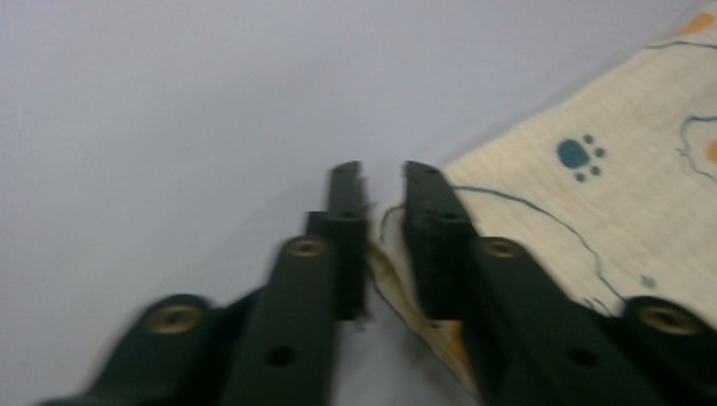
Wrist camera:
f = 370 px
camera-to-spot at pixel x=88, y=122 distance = 12 centimeters
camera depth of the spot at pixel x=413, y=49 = 15 centimeters
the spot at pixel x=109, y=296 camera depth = 10 centimeters
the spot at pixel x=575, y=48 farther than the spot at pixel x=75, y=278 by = 6 centimeters
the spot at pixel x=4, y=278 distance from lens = 10 centimeters
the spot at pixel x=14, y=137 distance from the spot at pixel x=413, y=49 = 14 centimeters
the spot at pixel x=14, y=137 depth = 12 centimeters
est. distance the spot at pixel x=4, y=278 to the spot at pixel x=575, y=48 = 22 centimeters
